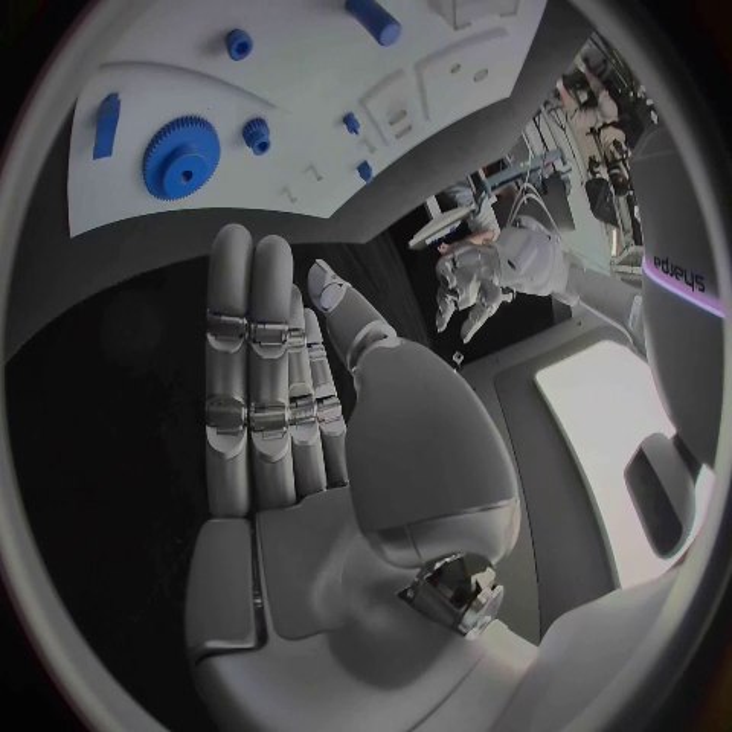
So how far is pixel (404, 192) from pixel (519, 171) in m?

1.015 meters

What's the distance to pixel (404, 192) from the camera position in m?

0.473 meters

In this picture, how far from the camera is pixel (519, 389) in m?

1.853 meters

